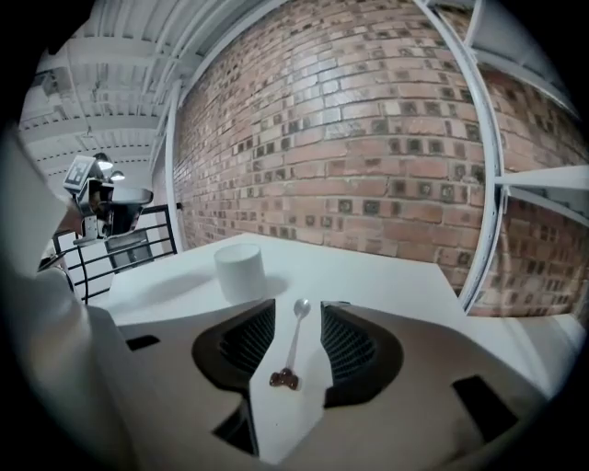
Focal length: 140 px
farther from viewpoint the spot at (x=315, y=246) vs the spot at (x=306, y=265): The spot at (x=315, y=246)
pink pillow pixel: Can't see any pink pillow
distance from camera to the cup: 198 mm
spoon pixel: (x=293, y=347)
